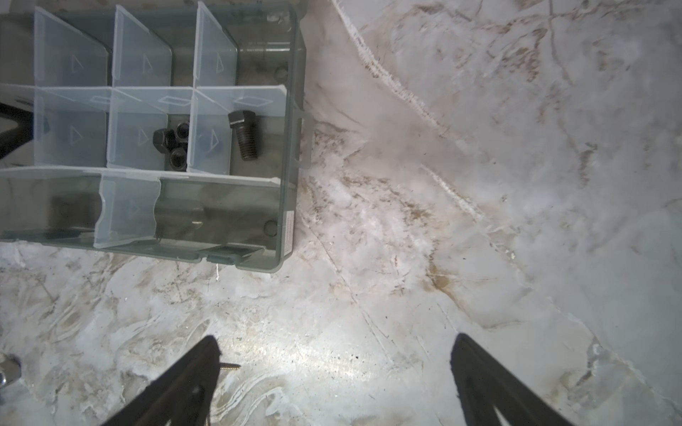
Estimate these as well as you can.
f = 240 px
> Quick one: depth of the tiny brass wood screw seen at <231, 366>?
0.240 meters
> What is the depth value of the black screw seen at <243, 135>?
0.221 meters
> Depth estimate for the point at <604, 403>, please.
0.196 meters
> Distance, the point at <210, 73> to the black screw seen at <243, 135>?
0.052 meters
